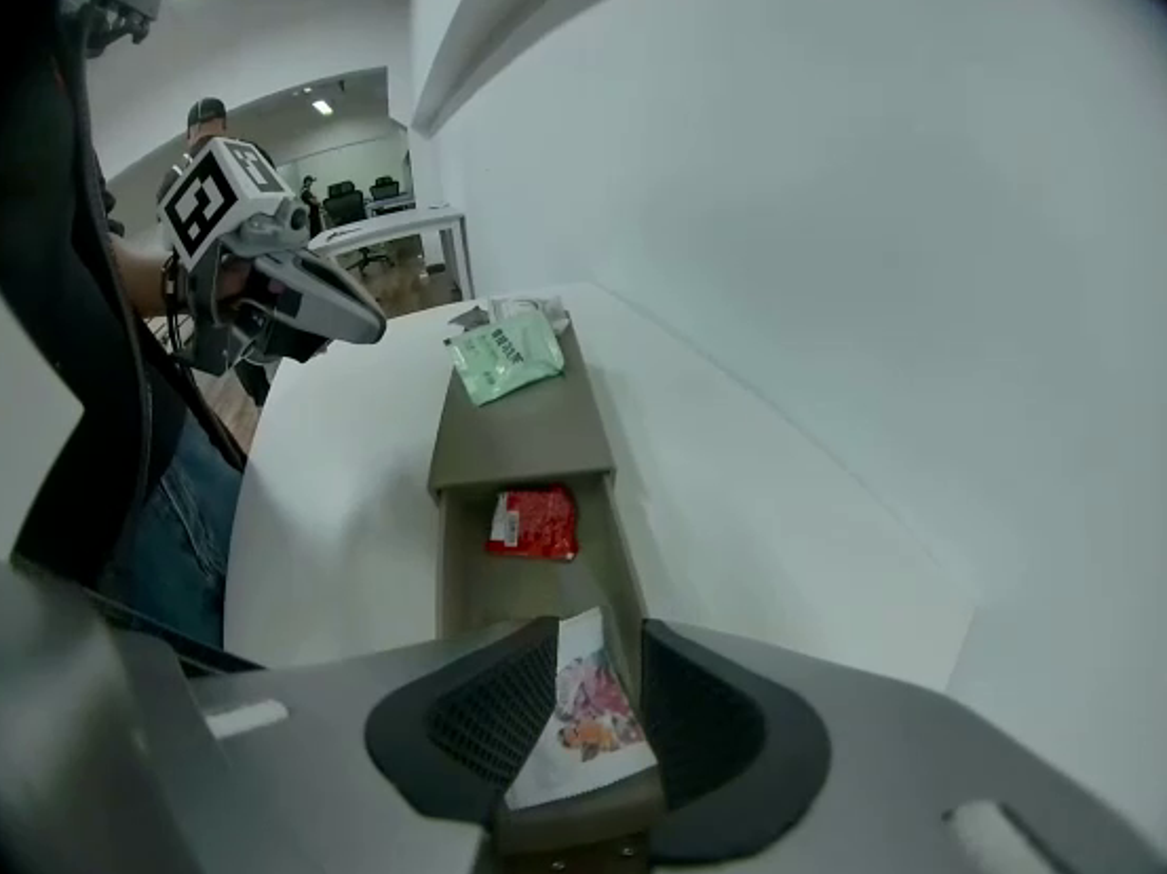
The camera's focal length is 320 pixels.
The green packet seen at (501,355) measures 9.0 cm across.
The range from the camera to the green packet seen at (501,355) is 25.6 cm.
